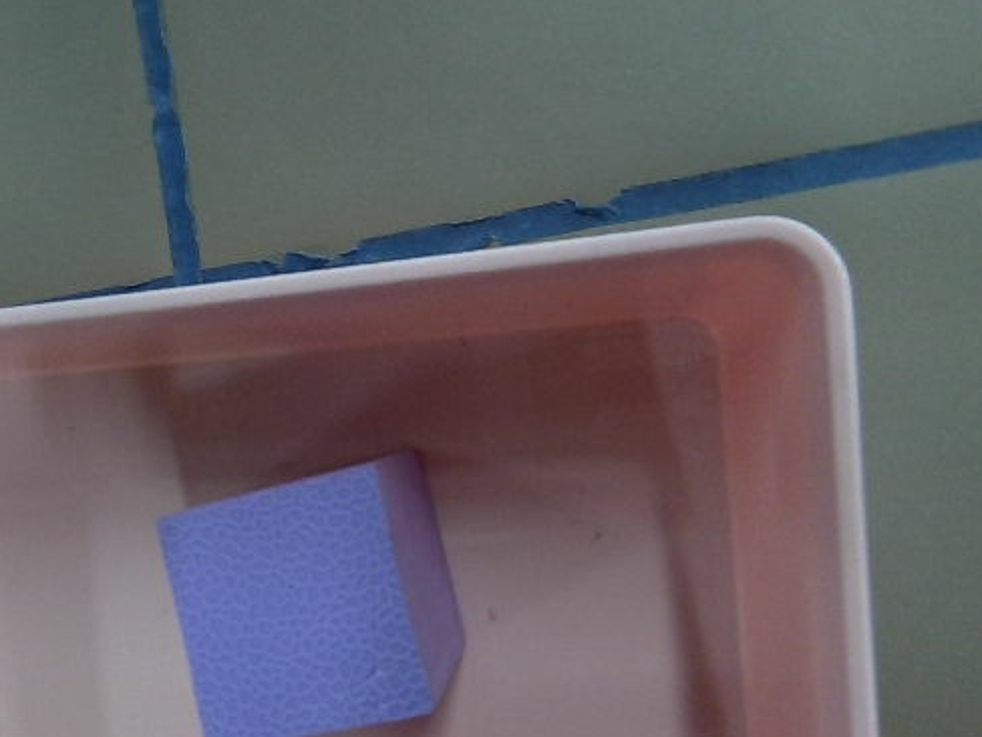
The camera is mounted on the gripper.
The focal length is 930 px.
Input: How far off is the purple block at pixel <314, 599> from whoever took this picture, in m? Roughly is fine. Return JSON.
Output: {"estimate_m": 0.23}
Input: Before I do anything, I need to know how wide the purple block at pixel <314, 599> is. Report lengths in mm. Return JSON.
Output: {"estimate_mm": 76}
